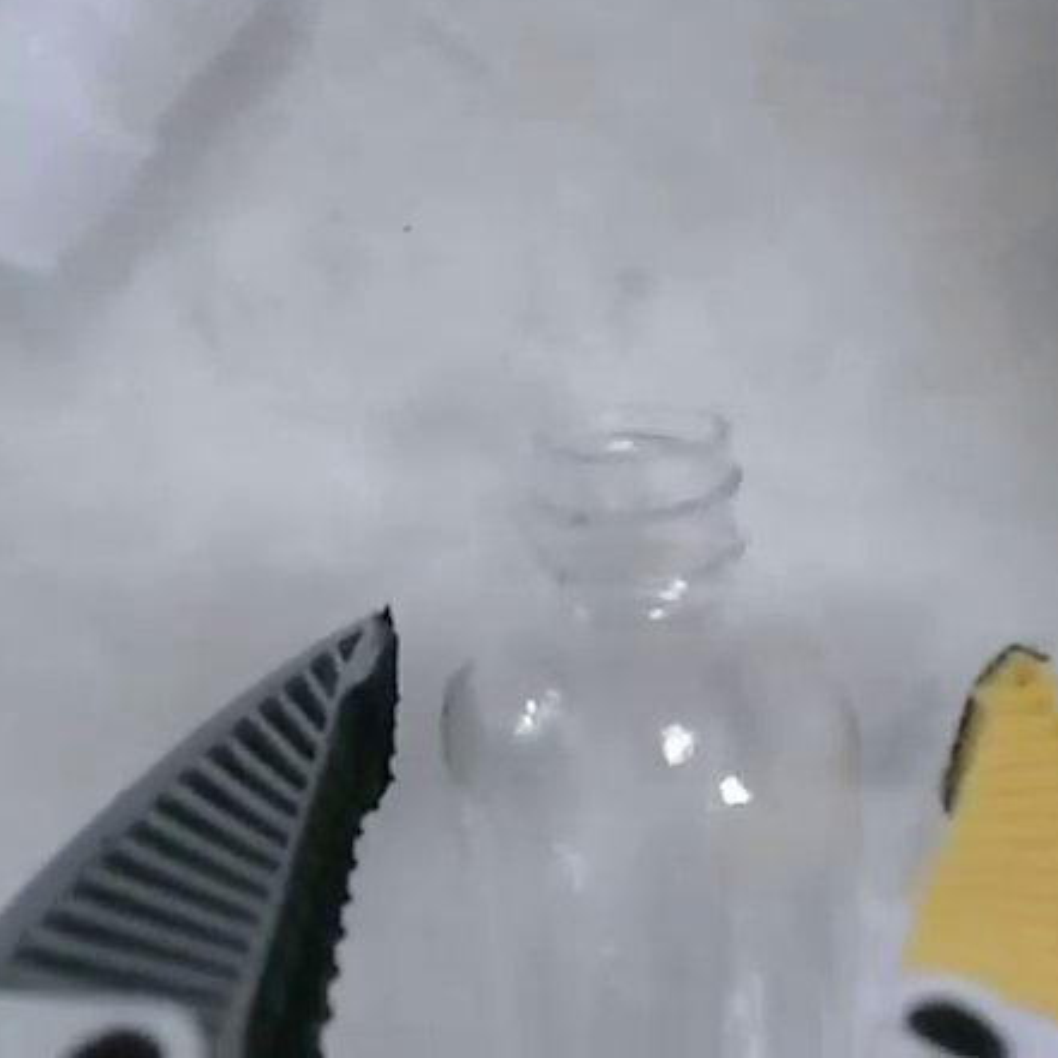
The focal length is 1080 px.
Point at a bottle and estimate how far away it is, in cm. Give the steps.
Location: (658, 792)
Opposite edges: (445, 732), (855, 732)
Apparent span = 855 − 445 = 410 px
Real span ≈ 5.0 cm
Distance from the camera = focal length × real span / apparent span = 1080 × 5.0 / 410 = 13.2 cm
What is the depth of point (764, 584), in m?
0.127
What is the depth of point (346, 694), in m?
0.114
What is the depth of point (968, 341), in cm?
11.9
